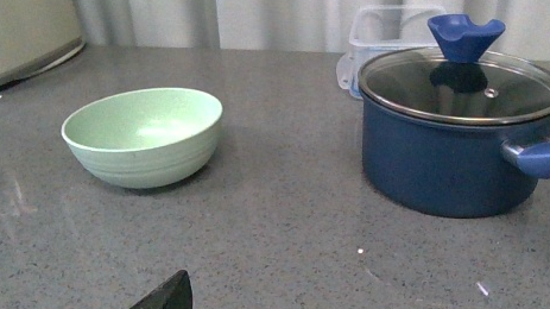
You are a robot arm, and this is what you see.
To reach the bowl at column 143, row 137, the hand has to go left.
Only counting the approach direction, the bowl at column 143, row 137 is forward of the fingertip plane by 344 mm.
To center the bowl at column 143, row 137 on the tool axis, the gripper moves 200 mm to the left and 127 mm down.
